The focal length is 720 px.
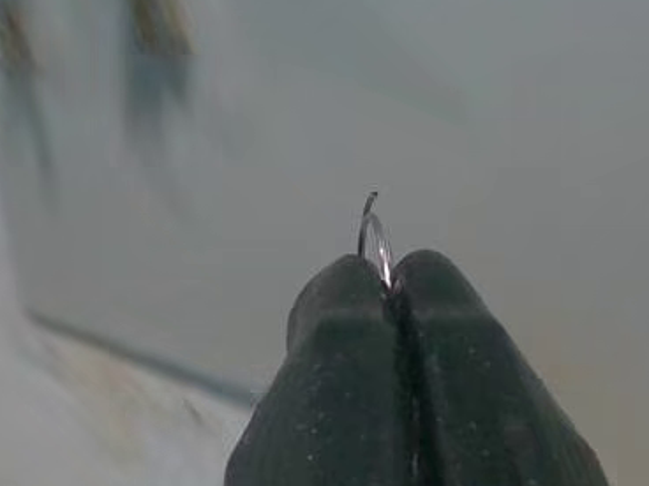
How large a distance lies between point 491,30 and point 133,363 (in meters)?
0.161

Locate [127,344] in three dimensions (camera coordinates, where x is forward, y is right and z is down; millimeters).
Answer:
(230, -63, 32)

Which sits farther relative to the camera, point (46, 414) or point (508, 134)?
point (46, 414)

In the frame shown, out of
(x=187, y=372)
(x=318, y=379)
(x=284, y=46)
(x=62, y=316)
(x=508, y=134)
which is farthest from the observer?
(x=62, y=316)

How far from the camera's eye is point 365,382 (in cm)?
6.7

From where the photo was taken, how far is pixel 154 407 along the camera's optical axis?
9.16 inches

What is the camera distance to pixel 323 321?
0.076 metres

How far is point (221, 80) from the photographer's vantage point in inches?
6.44

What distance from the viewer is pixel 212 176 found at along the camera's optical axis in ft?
0.577

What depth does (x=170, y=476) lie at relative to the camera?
240 mm

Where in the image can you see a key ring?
(376, 236)

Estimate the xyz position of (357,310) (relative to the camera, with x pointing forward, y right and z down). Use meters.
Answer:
(0.078, 0.004, 0.007)

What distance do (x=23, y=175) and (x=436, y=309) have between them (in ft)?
0.635

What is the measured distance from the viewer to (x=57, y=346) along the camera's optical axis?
0.261 metres

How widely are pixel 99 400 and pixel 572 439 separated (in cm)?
21.8

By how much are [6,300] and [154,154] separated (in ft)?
0.417

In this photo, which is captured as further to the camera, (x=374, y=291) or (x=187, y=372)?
(x=187, y=372)

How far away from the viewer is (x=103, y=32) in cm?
18.5
